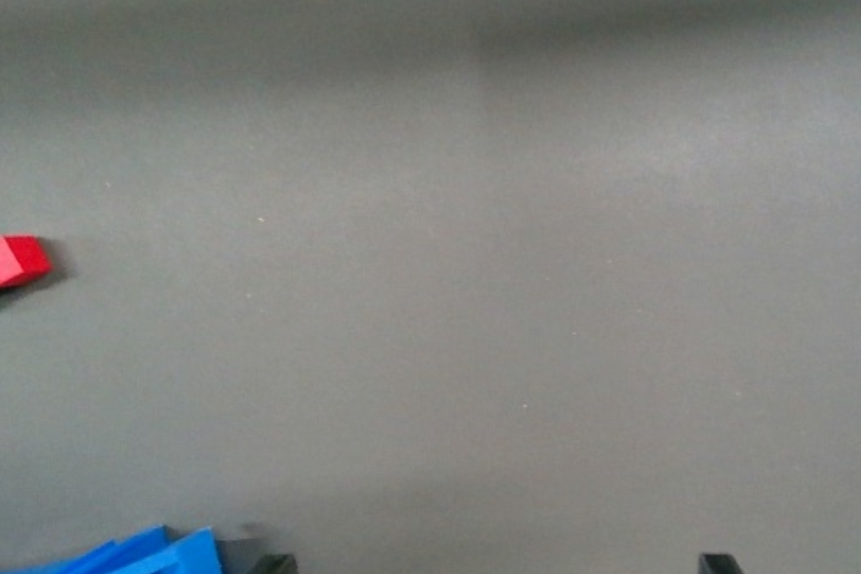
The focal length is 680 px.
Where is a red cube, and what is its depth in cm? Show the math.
Pixel: (9, 261)
Opposite edges: (0, 239), (22, 283)
Size in pixels = sqrt((22 - 0)**2 + (283 - 239)**2) = 49 px
True size ~ 4.1 cm
Distance = focal length * true size / size in pixels = 680 * 4.1 / 49 = 56.9 cm
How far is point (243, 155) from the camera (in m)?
0.606
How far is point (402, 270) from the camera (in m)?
0.606
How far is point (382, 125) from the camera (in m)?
0.594
